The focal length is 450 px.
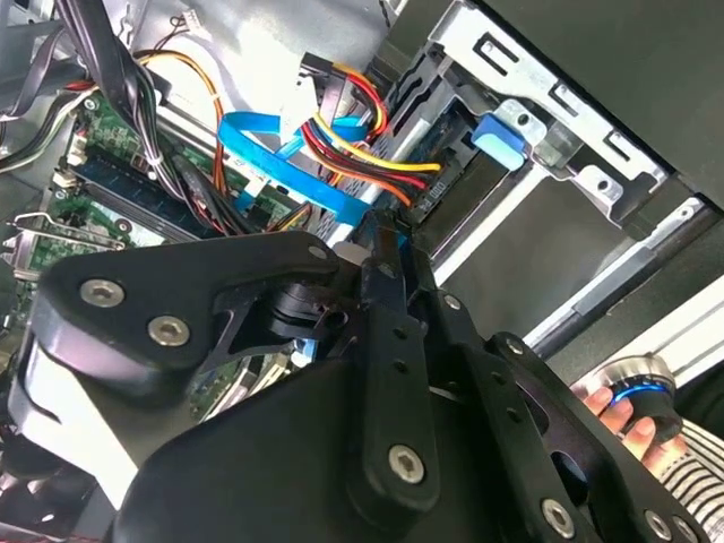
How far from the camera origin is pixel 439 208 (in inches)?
6.15

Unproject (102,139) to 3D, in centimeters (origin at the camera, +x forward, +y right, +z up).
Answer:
(28.5, -16.5, 8.3)

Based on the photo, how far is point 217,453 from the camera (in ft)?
0.195

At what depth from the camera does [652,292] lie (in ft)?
0.483

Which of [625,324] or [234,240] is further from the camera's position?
[625,324]

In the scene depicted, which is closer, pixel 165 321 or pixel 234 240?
pixel 165 321

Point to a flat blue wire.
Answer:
[272, 157]

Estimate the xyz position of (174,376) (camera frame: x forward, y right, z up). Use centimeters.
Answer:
(6.6, -2.7, -1.6)

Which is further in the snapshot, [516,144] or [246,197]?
[246,197]

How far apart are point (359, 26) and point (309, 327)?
0.219 m

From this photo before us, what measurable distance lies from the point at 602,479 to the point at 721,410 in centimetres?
77.6

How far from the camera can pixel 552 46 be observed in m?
0.109

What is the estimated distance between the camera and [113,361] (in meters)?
0.064

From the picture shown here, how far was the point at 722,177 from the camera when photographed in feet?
0.412

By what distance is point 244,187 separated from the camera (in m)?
0.259

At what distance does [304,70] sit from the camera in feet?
0.477

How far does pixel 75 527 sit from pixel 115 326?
1.072ft

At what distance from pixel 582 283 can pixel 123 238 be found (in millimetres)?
301
